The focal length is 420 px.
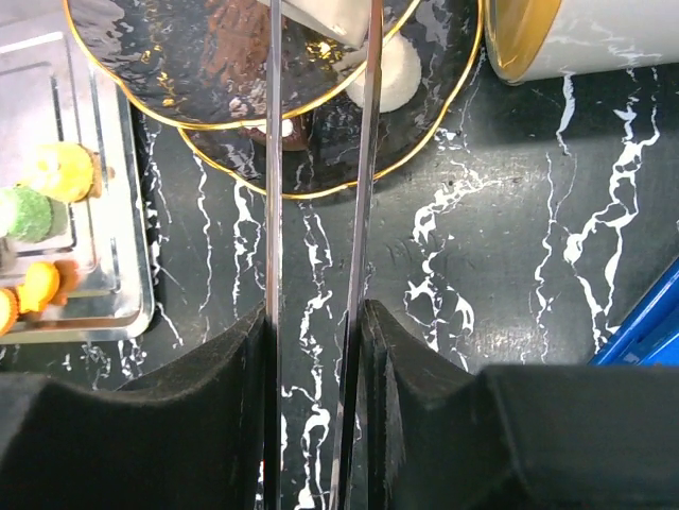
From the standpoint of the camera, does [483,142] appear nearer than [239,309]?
Yes

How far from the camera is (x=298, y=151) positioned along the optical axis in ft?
1.099

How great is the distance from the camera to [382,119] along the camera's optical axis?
31.8cm

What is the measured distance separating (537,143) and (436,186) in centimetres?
7.5

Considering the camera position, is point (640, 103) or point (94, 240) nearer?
point (640, 103)

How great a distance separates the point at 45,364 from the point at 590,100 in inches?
21.11

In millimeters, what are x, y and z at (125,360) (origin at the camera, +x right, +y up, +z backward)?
(-204, -97, -394)

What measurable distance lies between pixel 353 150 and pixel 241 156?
96 millimetres

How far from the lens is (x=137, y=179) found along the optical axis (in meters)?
0.365

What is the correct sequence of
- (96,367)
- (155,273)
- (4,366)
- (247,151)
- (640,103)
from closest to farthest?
(640,103), (247,151), (155,273), (96,367), (4,366)

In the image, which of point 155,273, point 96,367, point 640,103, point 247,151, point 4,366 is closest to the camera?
point 640,103

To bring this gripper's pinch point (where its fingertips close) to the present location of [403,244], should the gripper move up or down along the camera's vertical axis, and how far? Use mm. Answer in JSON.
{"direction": "up", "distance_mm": 28}

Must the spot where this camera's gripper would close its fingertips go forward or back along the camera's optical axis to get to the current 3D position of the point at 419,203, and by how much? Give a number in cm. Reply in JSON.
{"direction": "forward", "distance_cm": 16.8}

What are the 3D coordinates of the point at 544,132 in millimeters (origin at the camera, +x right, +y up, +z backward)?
(145, 89, -293)

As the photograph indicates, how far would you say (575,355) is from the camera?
30.0 cm

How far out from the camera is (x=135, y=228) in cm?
37.0

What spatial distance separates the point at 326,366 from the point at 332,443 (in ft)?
0.222

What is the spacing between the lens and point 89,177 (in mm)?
379

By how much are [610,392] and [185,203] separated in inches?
14.66

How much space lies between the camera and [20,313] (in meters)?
0.418

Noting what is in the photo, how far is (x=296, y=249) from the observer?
34.4 centimetres

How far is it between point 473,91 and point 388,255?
0.135 metres

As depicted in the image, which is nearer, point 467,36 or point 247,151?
point 467,36

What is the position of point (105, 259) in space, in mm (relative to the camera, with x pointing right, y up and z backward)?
(-221, -1, -390)

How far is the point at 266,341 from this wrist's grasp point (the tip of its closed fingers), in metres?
0.052

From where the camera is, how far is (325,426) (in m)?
0.351

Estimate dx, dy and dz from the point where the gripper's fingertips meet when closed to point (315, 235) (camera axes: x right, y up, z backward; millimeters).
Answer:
(-12, 36, -190)
